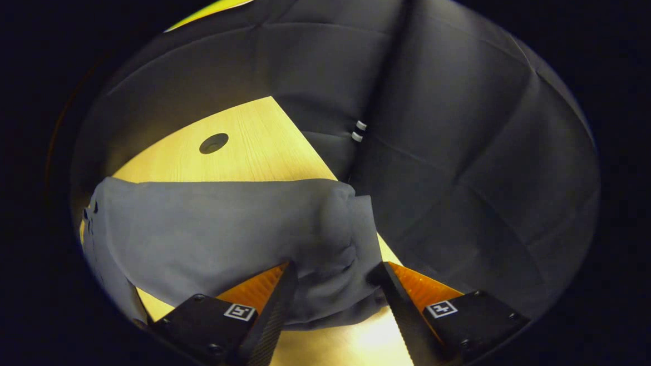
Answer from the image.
pixel (254, 120) depth - 261 millimeters.
depth of pixel (472, 228) - 297 millimeters.
Euclidean distance pixel (254, 120) to pixel (472, 228) - 512 millimeters.
larger camera distance pixel (262, 109) or pixel (300, 154) - Pixel (262, 109).
depth of pixel (457, 105) - 219 millimeters.
